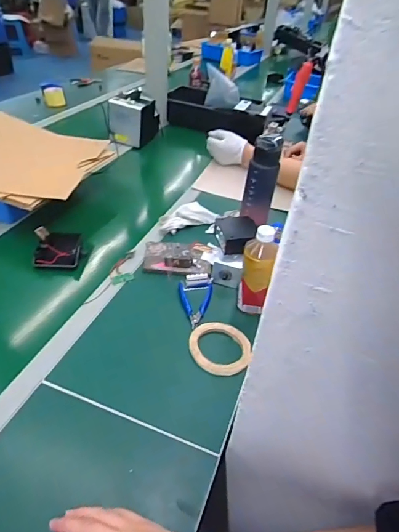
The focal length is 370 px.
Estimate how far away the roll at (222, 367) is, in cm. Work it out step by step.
Opposite edges: (188, 349), (251, 349)
Real span across the line of sight ≈ 11.4 cm
Apparent span = 251 − 188 = 63 px
Distance from the camera = focal length × real span ÷ apparent span = 370 × 11.4 ÷ 63 = 67.0 cm
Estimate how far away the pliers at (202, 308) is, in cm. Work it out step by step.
Opposite edges: (193, 286), (193, 328)
Real span across the line of sight ≈ 8.6 cm
Apparent span = 328 − 286 = 42 px
Distance from the camera = focal length × real span ÷ apparent span = 370 × 8.6 ÷ 42 = 75.8 cm
